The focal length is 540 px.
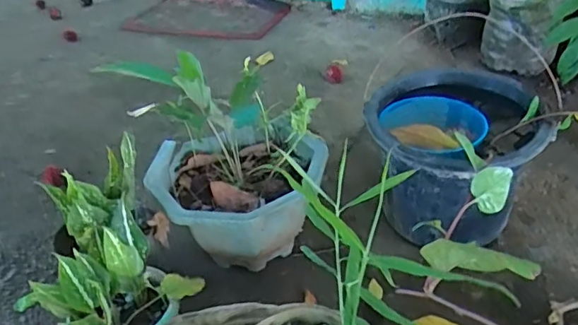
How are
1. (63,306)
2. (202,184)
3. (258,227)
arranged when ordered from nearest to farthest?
1. (63,306)
2. (258,227)
3. (202,184)

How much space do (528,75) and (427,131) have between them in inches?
23.69

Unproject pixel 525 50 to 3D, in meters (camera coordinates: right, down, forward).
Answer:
(0.550, -0.260, 1.247)

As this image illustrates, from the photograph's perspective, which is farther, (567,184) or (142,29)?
(142,29)

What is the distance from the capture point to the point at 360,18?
67.30 inches

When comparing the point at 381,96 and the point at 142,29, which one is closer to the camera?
the point at 381,96

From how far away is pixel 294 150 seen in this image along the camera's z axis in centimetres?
84.5

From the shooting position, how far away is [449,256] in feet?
1.788

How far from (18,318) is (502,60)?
44.91 inches

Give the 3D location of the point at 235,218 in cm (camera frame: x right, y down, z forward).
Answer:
(-7.2, 7.6, 72.7)

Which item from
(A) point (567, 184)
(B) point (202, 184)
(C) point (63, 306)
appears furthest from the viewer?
(A) point (567, 184)

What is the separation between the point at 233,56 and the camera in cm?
154.9

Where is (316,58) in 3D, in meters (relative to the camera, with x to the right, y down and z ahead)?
(0.080, -0.298, 1.533)

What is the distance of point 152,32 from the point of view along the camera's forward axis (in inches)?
69.06

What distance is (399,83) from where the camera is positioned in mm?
894

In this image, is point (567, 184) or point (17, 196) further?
point (17, 196)

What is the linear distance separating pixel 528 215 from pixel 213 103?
0.568 metres

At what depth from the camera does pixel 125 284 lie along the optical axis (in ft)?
2.226

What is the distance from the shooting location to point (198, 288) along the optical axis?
0.699 meters

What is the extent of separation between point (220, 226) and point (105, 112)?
0.730m

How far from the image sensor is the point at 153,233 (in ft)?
2.528

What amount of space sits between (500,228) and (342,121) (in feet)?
1.477

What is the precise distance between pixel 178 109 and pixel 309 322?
1.077 ft
